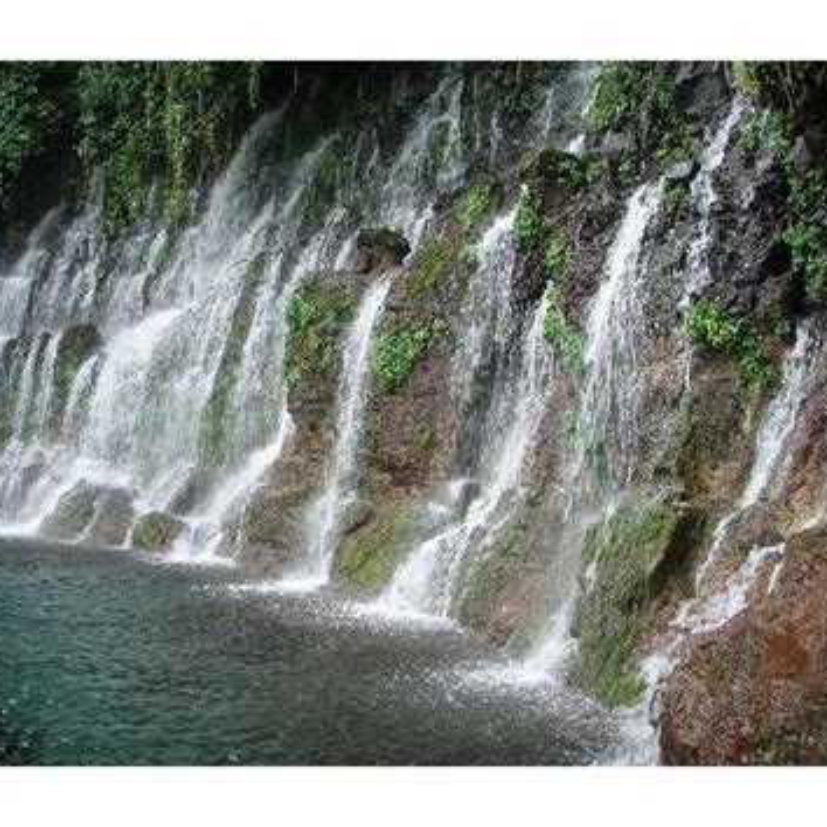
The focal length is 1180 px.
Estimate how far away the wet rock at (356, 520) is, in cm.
1053.1
